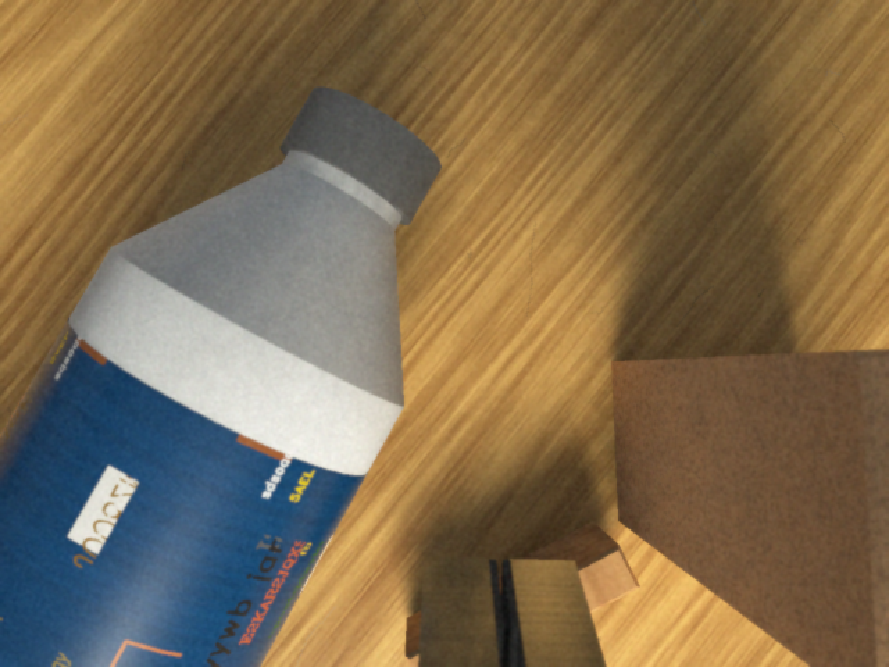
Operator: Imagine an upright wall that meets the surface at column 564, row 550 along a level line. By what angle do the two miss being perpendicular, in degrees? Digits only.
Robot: 90
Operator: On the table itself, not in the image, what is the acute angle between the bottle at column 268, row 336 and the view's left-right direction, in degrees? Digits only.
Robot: 61
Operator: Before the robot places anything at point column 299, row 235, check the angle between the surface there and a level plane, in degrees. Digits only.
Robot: 33
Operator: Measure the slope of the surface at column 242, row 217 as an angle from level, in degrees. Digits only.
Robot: 40
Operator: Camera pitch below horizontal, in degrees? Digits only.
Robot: 87
